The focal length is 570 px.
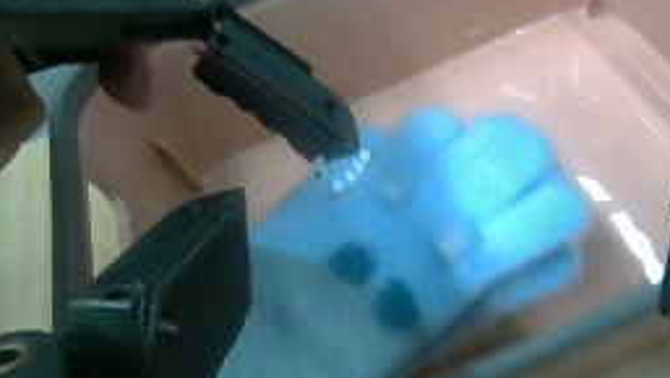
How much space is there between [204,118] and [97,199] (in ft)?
0.20

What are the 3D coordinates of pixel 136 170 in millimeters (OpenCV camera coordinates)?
(-87, -8, 263)

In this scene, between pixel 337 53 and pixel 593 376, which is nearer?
pixel 593 376

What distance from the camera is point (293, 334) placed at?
0.17 m

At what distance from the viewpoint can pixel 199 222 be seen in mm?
76

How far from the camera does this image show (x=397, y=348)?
0.16 metres

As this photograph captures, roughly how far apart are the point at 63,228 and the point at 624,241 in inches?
8.24

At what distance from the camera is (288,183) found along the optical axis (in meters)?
0.29

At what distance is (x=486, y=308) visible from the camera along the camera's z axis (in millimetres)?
163

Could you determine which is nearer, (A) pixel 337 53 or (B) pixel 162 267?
(B) pixel 162 267

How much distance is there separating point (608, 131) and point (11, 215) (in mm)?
321

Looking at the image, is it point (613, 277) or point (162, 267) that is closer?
point (162, 267)

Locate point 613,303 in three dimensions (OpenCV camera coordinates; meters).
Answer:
(0.066, 0.027, 0.126)

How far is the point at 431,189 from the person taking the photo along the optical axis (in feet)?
0.60

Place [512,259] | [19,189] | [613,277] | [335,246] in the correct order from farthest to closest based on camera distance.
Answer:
[19,189]
[613,277]
[335,246]
[512,259]

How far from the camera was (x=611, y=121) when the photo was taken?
0.25 m

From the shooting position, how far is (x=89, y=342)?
0.198ft

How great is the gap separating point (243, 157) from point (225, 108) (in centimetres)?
3.2

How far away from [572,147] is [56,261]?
8.29 inches

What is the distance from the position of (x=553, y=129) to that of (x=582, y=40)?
6.0 centimetres

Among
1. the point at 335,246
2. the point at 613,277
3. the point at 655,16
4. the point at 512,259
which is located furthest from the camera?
the point at 655,16

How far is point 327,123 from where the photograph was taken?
0.13m

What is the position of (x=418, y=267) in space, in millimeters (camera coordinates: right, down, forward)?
(26, 24, 169)
